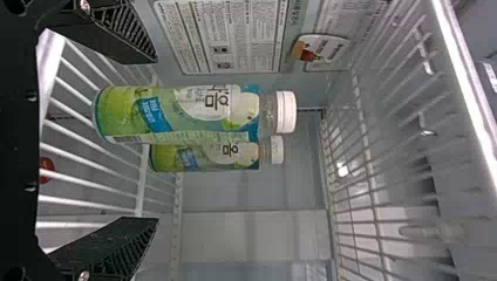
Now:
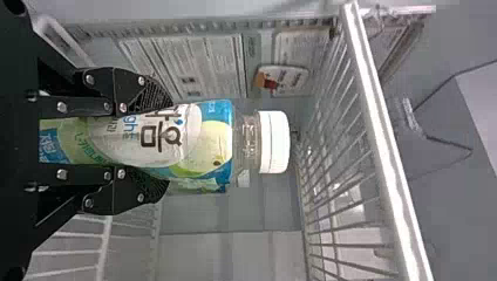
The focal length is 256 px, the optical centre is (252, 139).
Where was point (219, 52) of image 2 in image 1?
[260, 17]
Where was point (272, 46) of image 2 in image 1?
[318, 11]
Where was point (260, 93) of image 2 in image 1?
[293, 66]
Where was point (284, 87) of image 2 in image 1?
[320, 59]
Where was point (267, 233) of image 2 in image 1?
[291, 212]
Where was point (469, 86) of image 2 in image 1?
out of view
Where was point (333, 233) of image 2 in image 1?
[374, 210]
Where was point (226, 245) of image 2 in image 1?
[250, 223]
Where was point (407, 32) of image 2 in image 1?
out of view
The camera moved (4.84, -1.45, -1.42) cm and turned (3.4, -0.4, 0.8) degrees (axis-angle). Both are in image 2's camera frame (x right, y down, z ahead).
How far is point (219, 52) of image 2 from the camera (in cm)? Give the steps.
Same point in image 1: (260, 17)
Lens distortion: small
With the camera's turn undone = (260, 17) rotated by (-3.4, 0.4, -0.8) degrees = (260, 35)
Disparity in x = 260 - 219 = 41 px
Pixels from centre = 260 - 252 = 8 px
Depth = (focal length × move right - pixels from centre × move ahead) / disparity = (256 × 4.84 - 8 × (-1.42)) / 41 = (1239.04 - (-11.36)) / 41 = 1250.4 / 41 = 30.5 cm
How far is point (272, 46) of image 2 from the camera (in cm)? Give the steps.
Same point in image 1: (318, 11)
Lens distortion: small
With the camera's turn undone = (318, 11) rotated by (-3.4, 0.4, -0.8) degrees = (316, 28)
Disparity in x = 316 - 272 = 44 px
Pixels from centre = 316 - 252 = 64 px
Depth = (focal length × move right - pixels from centre × move ahead) / disparity = (256 × 4.84 - 64 × (-1.42)) / 44 = (1239.04 - (-90.88)) / 44 = 1329.92 / 44 = 30.2 cm
